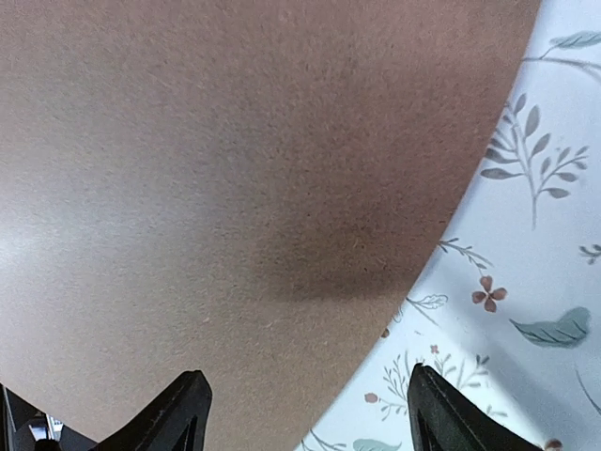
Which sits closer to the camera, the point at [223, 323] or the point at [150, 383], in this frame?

The point at [223, 323]

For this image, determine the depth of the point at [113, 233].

4.6 in

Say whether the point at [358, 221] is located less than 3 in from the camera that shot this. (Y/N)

N

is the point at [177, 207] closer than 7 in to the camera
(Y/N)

Y

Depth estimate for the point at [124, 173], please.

4.3 in

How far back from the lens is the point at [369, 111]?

3.9 in

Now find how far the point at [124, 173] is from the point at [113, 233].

1.1 in

